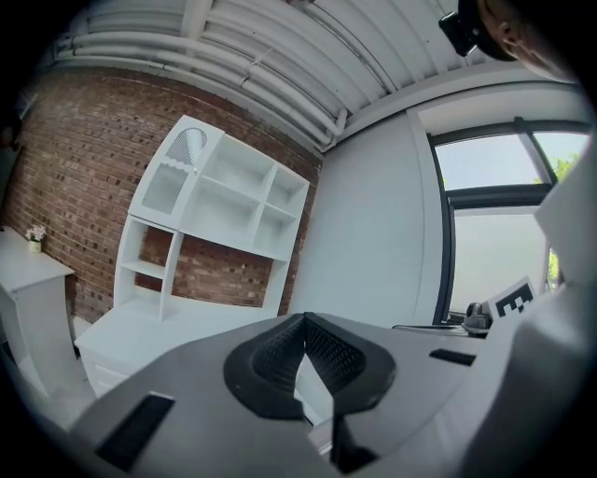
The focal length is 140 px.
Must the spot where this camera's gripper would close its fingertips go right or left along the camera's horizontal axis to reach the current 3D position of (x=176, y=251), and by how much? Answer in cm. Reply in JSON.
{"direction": "left", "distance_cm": 71.6}

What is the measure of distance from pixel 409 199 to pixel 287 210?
0.865 metres

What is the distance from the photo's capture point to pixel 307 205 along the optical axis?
1413 mm

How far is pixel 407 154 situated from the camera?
0.741 metres

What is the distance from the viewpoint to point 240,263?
1040 mm

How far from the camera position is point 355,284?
2.715 ft

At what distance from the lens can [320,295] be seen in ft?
3.368

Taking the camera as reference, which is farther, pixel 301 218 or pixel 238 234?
pixel 301 218

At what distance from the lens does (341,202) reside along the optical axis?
1.130 m

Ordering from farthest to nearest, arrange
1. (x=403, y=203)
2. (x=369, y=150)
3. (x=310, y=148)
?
(x=310, y=148), (x=369, y=150), (x=403, y=203)

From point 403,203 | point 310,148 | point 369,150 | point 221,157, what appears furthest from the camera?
point 310,148

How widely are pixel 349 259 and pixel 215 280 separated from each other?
96.8cm

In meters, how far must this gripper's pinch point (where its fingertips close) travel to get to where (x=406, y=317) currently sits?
0.739

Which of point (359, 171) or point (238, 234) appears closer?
point (238, 234)

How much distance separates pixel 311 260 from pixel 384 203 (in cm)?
74.2

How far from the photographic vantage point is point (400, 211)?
28.33 inches

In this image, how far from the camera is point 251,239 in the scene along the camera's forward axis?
0.807 metres

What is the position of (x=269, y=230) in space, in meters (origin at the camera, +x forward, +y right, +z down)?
(1.099, -0.248, -0.087)

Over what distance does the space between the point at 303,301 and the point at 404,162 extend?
1.301m

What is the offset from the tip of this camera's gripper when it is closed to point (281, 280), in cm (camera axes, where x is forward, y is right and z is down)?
(83.6, -14.0, 21.9)

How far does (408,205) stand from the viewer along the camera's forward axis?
0.688m

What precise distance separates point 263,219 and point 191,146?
68.5 centimetres

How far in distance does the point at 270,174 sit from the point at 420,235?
970 mm

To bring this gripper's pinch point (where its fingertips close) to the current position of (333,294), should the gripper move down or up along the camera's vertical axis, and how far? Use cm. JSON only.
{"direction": "down", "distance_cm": 32.1}

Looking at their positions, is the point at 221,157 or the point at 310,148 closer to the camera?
the point at 221,157

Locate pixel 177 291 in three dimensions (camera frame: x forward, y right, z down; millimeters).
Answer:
(764, -851, 352)

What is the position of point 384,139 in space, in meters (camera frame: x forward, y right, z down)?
(0.915, 0.698, -0.843)
